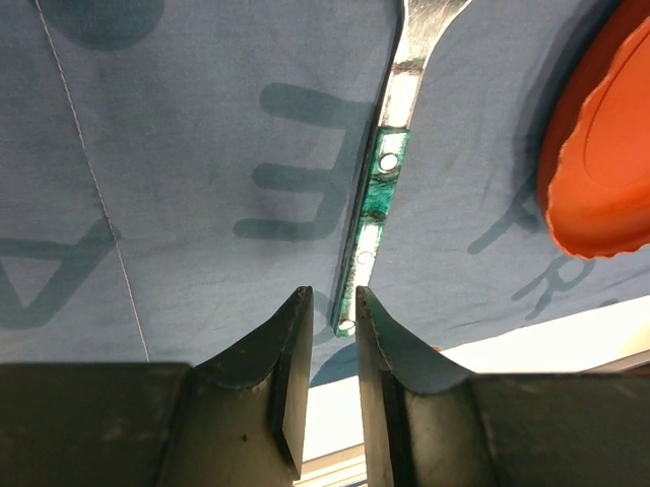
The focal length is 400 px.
> How much further along its pointing direction must the tool tip go to reach the level of the orange plate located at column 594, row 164? Answer in a sentence.
Along the gripper's pointing direction, the orange plate lies ahead of the fingertips by 2.7 in.
> How far left or right of the fingertips is the orange plate? Answer in a sentence.
The lateral offset of the orange plate from the gripper fingertips is 4.9 in right.
